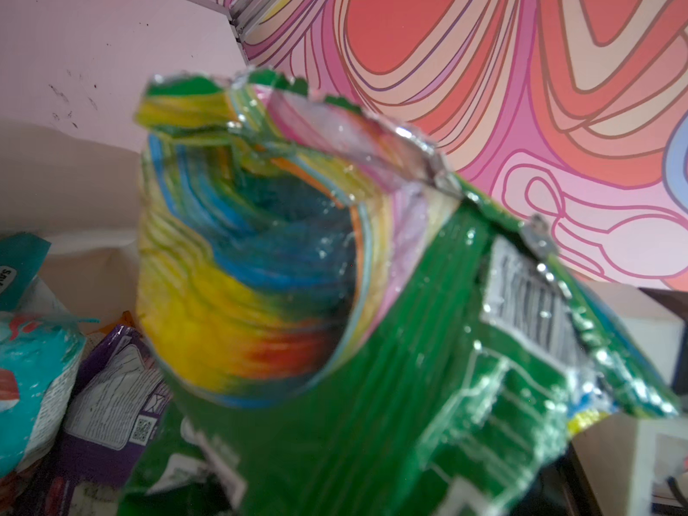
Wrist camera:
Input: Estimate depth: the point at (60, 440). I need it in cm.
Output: About 17 cm from the camera.
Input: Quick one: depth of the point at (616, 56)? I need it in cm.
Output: About 35 cm.
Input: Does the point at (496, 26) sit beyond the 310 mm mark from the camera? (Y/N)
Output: Y
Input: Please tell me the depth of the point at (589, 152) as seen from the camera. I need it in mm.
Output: 394 mm.
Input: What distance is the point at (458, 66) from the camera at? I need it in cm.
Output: 43 cm.
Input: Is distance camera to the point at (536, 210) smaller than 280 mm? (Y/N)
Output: N
